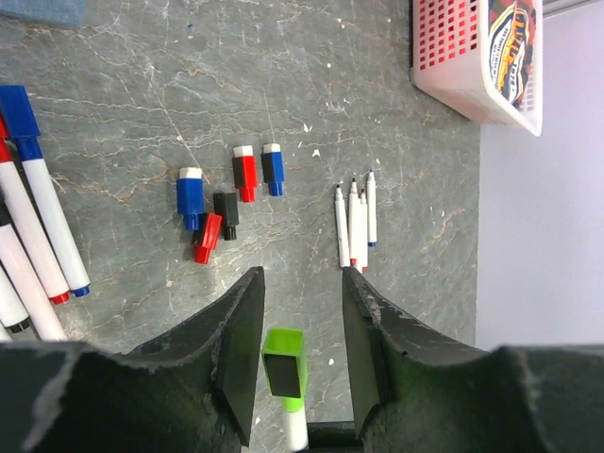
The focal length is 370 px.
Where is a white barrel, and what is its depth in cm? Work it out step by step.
Pixel: (36, 170)
Endpoints: (31, 159), (80, 289)
Apparent size = √((80 − 31)² + (289 − 159)²) = 139 px
Physical size ≈ 6.7 cm
Distance from the camera = focal length × physical size / apparent size = 370 × 6.7 / 139 = 17.8 cm
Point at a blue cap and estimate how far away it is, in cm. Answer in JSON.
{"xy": [82, 292], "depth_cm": 18.8}
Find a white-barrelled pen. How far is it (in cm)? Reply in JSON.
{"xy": [341, 207], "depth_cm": 36.2}
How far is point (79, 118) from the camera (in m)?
0.19
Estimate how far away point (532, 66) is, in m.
0.62
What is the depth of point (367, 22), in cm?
40.8
